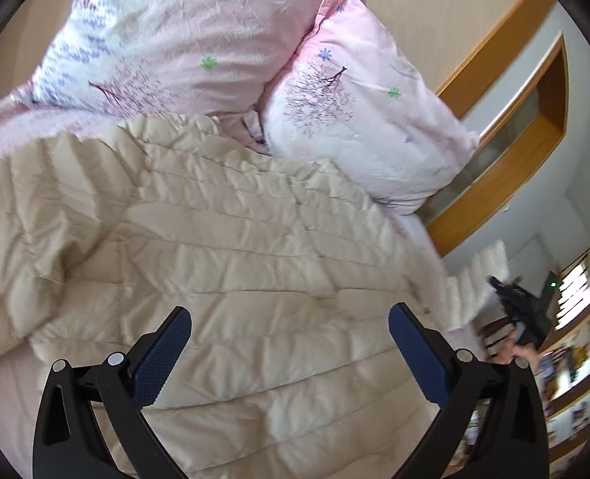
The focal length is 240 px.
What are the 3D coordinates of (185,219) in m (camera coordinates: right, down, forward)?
(-0.105, -0.019, 0.212)

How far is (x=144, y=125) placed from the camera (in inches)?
9.08

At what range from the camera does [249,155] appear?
349 mm

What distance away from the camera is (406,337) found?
0.280ft

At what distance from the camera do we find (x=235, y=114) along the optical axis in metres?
0.315

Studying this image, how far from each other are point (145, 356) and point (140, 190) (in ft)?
0.616

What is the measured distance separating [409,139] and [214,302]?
0.400 metres

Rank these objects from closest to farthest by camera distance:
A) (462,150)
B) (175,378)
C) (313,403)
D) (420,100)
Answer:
(175,378) → (313,403) → (420,100) → (462,150)

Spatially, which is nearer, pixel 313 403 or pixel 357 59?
pixel 313 403

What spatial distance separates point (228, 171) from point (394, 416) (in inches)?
13.81

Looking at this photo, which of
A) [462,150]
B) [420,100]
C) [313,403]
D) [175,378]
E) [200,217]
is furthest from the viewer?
[462,150]

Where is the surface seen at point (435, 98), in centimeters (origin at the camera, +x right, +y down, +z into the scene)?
(23.8, -23.9, 29.9)

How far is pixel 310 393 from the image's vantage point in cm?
16.3

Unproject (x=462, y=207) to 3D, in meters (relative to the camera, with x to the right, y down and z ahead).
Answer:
(1.142, -0.225, 1.329)

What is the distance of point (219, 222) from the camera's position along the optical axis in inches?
9.27

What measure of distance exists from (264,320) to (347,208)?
303 millimetres

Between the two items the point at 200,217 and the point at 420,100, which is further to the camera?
the point at 420,100

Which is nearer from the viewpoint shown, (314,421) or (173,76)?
(314,421)

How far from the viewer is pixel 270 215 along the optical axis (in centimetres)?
29.2

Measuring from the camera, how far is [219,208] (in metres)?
0.248

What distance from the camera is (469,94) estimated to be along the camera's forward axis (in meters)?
0.415

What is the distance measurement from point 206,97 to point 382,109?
26.6 centimetres

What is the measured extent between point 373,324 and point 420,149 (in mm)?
330
